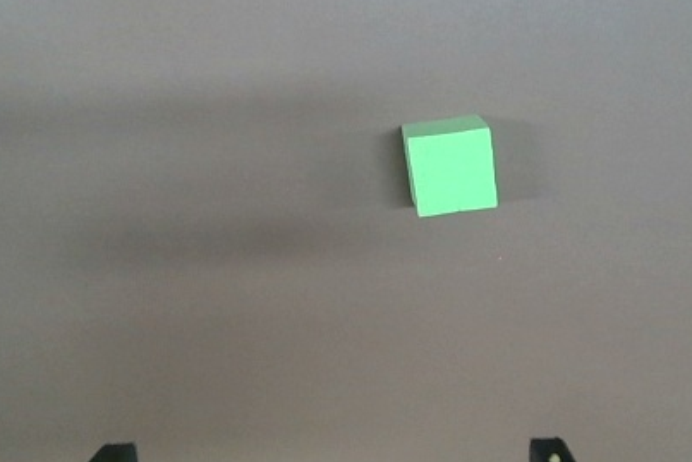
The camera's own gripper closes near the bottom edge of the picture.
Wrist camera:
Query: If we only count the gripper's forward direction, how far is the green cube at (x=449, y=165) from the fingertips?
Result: 0.322 metres.
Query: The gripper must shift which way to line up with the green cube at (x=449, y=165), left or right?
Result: Right.
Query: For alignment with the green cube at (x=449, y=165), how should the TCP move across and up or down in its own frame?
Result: Right: 0.063 metres; up: 0.052 metres.
